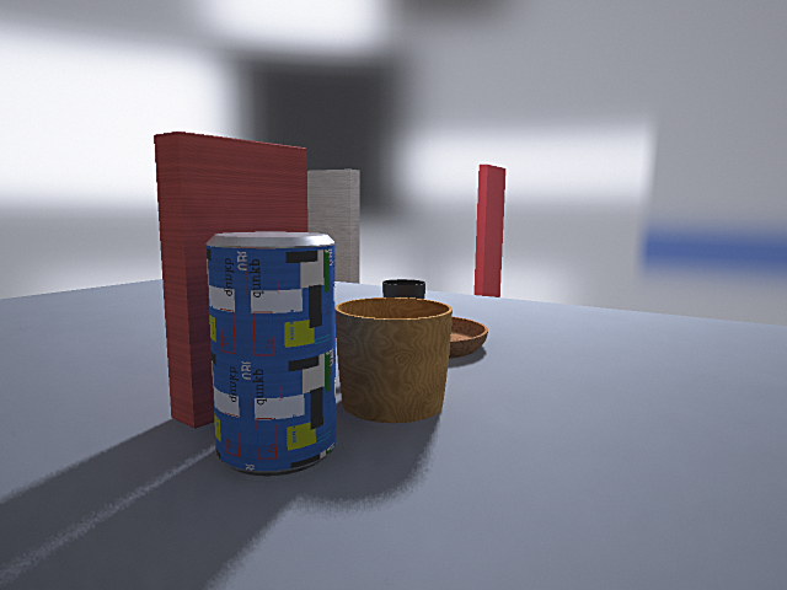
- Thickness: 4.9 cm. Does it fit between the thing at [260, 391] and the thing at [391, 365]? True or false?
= False
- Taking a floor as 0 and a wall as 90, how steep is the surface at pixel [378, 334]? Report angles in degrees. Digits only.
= 88
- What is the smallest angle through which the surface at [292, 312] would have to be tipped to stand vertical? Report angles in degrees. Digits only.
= 0
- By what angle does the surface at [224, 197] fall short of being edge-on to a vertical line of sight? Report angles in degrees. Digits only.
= 0
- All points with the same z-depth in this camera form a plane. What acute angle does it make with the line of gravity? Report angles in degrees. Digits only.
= 10
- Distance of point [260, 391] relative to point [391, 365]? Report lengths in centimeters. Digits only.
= 9.4
